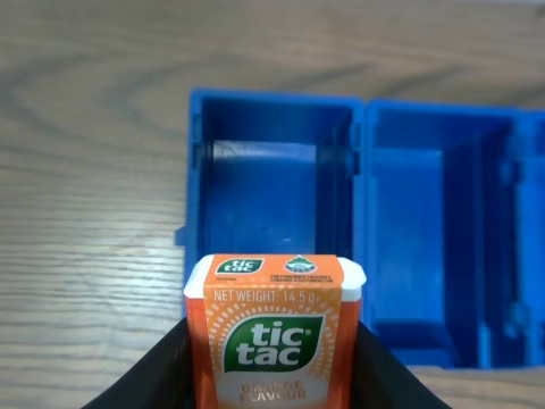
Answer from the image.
From where the picture was taken, the orange candy box located at 275,307 is about 2.7 in away.
From the spot at pixel 235,27 to the orange candy box located at 275,307 it is 11.0 in.
The picture puts the spot at pixel 256,189 at a depth of 11.0 in.
Judging by eye, the spot at pixel 169,291 is 10.6 in from the camera.
